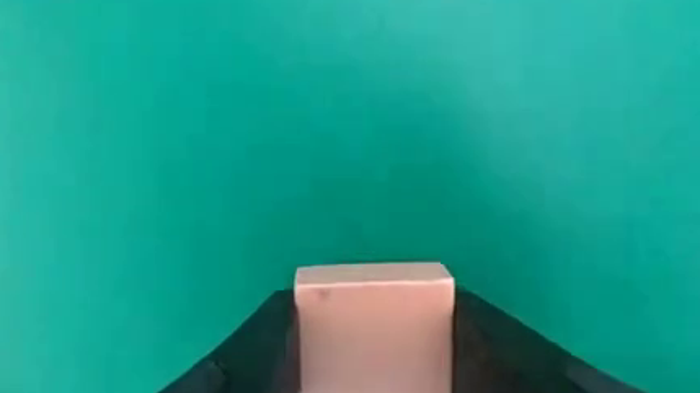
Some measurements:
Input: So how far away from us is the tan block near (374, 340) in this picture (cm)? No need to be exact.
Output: Approximately 10 cm.
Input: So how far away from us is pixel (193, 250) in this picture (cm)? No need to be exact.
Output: Approximately 11 cm.
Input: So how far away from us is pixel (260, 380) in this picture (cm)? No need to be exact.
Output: Approximately 7 cm.
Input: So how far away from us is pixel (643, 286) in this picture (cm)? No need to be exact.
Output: Approximately 11 cm.
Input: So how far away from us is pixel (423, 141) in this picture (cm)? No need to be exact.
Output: Approximately 11 cm.
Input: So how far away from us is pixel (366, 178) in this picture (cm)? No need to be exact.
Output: Approximately 11 cm.
